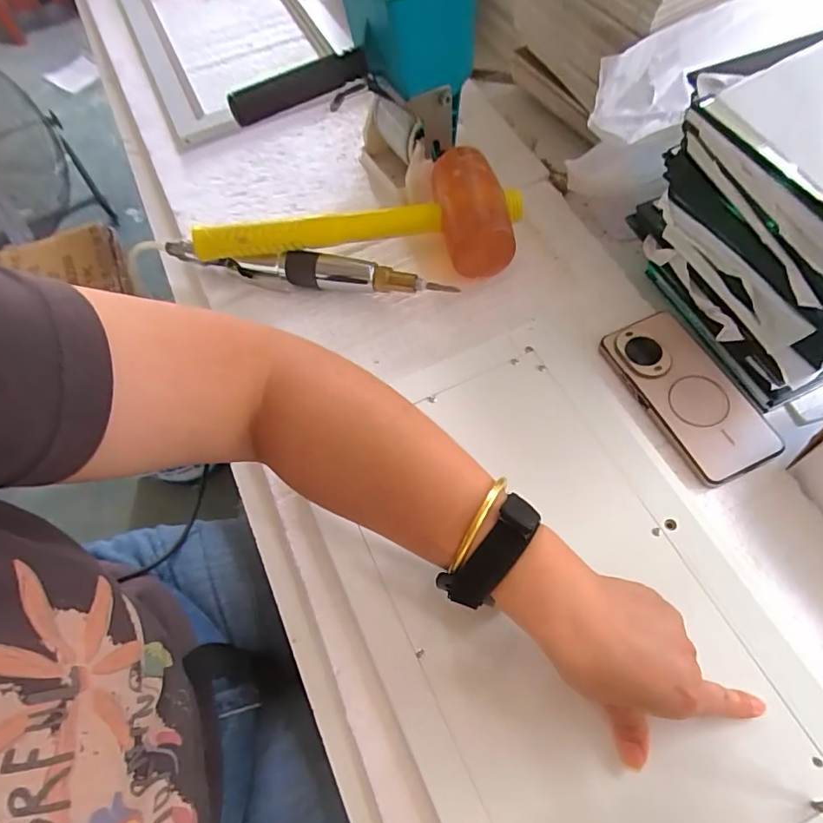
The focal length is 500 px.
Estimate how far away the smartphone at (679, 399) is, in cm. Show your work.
Edges: (632, 324), (751, 471)
Actual span across the view ≈ 16.2 cm
Apparent span = √((751 − 632)² + (471 − 324)²) = 189 px
Distance from the camera = focal length × actual span ÷ apparent span = 500 × 16.2 ÷ 189 = 42.9 cm
